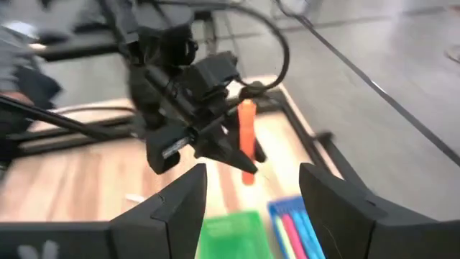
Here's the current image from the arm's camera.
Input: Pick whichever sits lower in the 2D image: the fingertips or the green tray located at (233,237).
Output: In the 2D image, the green tray located at (233,237) appears lower than the fingertips.
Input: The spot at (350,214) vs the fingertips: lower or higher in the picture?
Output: In the picture, the spot at (350,214) appears lower than the fingertips.
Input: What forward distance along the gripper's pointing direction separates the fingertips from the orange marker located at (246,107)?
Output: 17.7 cm along the approach axis.
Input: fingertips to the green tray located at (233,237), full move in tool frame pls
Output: Shift 0.4 cm left, 28.9 cm down and 24.7 cm forward.
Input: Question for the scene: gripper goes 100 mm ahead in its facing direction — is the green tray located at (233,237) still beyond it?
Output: yes
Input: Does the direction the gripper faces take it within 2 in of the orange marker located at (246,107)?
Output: yes
